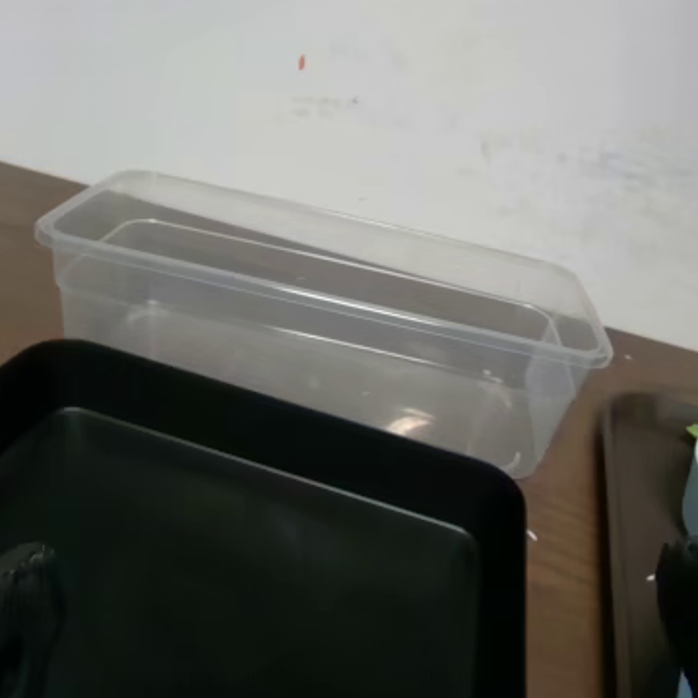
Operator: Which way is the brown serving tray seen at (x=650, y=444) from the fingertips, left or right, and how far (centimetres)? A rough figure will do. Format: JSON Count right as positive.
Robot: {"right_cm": 20}
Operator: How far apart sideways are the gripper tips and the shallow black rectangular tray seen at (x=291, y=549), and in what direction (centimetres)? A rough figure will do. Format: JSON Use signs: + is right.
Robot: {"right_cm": -3}
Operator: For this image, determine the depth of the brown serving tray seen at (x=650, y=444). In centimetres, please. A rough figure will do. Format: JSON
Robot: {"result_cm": 45}
